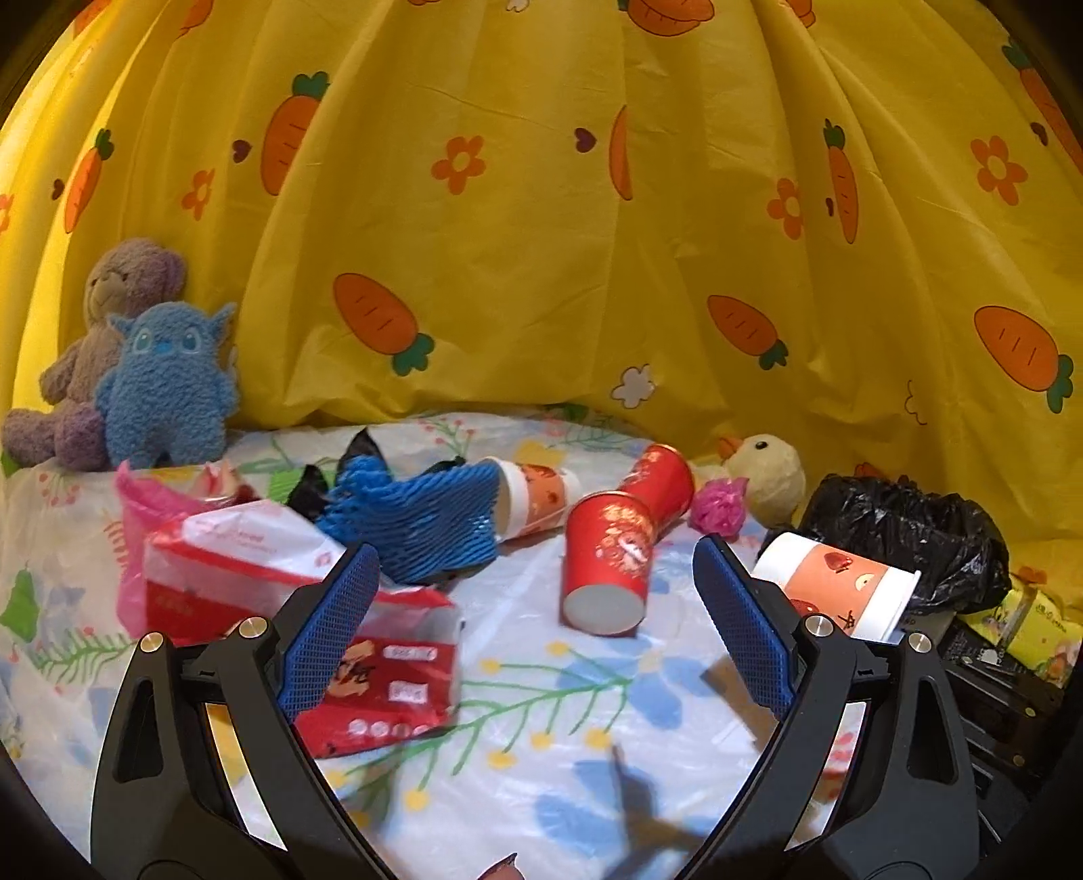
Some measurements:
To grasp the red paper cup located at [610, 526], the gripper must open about 0.055 m.
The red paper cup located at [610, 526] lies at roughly 0.264 m from the camera.
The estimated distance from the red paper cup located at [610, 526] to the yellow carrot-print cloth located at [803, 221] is 0.508 m.
